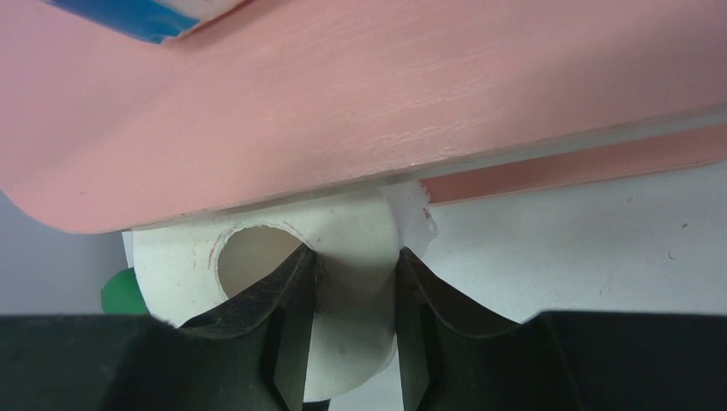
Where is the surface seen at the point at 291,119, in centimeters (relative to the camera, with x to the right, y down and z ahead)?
(-1.4, -1.7, 7.2)

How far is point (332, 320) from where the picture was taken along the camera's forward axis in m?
0.137

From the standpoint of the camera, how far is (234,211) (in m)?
0.093

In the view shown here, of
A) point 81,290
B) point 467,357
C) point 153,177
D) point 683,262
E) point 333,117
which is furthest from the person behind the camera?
point 81,290

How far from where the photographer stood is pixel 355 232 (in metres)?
0.129

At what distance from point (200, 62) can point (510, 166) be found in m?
0.334

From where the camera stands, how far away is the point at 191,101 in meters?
0.083

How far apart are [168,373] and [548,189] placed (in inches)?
15.57

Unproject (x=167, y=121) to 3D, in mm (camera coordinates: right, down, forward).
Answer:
(-46, -20, 87)

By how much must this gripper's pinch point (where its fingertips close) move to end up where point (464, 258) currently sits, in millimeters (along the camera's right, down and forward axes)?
(117, 41, 262)

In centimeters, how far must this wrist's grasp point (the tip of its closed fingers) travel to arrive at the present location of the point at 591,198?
30.9

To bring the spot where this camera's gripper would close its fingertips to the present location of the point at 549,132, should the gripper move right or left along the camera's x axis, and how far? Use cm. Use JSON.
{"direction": "right", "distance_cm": 3.0}

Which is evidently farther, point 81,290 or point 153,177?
point 81,290

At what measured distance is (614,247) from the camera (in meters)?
0.350

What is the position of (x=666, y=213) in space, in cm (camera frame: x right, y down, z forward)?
(27.6, 0.8, 33.2)

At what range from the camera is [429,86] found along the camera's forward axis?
2.37 inches

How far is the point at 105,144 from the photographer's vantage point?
0.322 ft

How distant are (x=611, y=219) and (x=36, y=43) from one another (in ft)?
1.370

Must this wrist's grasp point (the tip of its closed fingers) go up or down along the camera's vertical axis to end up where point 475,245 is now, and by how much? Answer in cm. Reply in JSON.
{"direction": "down", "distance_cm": 2.6}

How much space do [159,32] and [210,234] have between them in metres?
0.079

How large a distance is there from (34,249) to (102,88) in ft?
2.259

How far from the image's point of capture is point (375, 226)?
0.419ft

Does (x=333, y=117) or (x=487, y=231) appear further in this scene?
(x=487, y=231)

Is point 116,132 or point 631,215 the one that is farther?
point 631,215

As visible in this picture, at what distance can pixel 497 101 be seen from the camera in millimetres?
56

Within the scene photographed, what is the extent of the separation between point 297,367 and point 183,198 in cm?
5.3

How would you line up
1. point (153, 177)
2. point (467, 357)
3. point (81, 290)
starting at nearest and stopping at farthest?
point (467, 357) < point (153, 177) < point (81, 290)
